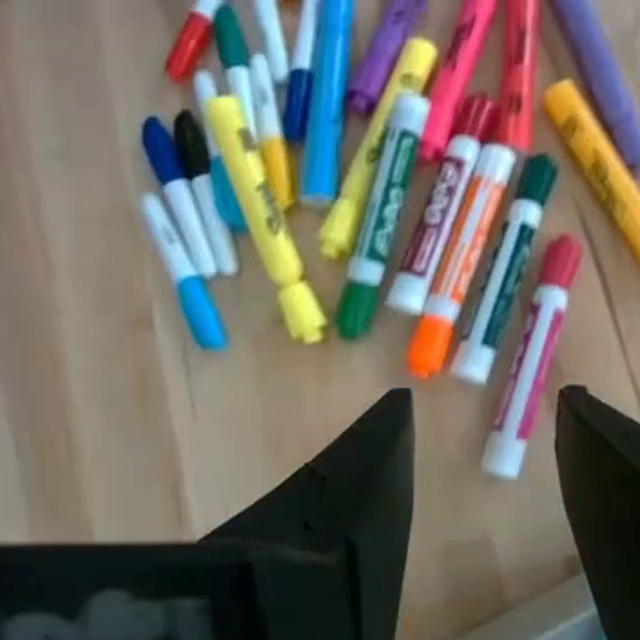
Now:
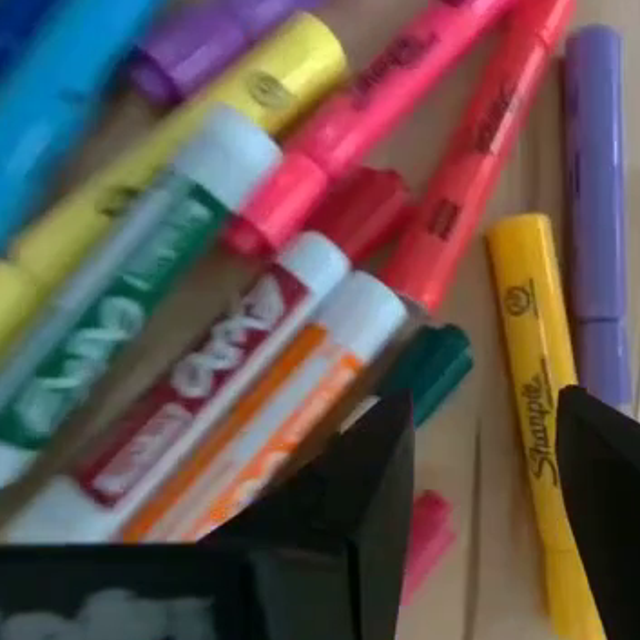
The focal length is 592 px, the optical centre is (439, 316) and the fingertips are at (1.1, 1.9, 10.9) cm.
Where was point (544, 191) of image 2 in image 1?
[563, 65]
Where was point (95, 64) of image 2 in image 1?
[335, 103]
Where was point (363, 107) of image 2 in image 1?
[454, 67]
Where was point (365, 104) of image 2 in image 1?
[455, 65]
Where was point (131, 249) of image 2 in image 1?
[388, 168]
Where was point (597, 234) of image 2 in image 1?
[602, 75]
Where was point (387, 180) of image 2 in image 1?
[480, 97]
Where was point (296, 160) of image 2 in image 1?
[436, 104]
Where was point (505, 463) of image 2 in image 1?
[596, 212]
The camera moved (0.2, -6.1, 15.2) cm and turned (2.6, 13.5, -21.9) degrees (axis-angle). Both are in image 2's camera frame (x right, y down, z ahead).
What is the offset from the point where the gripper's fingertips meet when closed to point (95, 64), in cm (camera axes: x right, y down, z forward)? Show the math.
Match in image 1: (335, 103)
Lens distortion: small
With the camera's turn undone = (335, 103) rotated by (-2.6, -13.5, 21.9) degrees = (277, 71)
Parallax in x = 277 - 95 = 182 px
Pixels from centre = 277 - 439 = -162 px
Depth = (focal length * move right - pixels from centre * move ahead) / parallax = (592 * 0.2 - (-162) * 15.2) / 182 = (118.4 - (-2462.4)) / 182 = 2580.8 / 182 = 14.2 cm
Right of the camera ~ -8.4 cm
Down from the camera ~ -6.1 cm
Offset = (right, down, depth) - fingertips = (-8.4, -6.1, 14.2) - (1.1, 1.9, 10.9) = (-9.5, -8.0, 3.3) cm
Between the fingers? no
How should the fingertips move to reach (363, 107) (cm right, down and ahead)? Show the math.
Match in image 1: (454, 67)
Lens distortion: small
With the camera's turn undone = (454, 67) rotated by (-2.6, -13.5, 21.9) degrees = (404, 94)
Parallax in x = 404 - 363 = 41 px
Pixels from centre = 404 - 439 = -35 px
Depth = (focal length * move right - pixels from centre * move ahead) / parallax = (592 * 0.2 - (-35) * 15.2) / 41 = (118.4 - (-532)) / 41 = 650.4 / 41 = 15.9 cm
Right of the camera = (x - centre x) * depth / focal length = (363 - 439) * 15.9 / 592 = -2.0 cm
Down from the camera = (y - centre y) * depth / focal length = (107 - 316) * 15.9 / 592 = -5.6 cm
Offset = (right, down, depth) - fingertips = (-2.0, -5.6, 15.9) - (1.1, 1.9, 10.9) = (-3.1, -7.5, 5.0) cm
Between the fingers? no
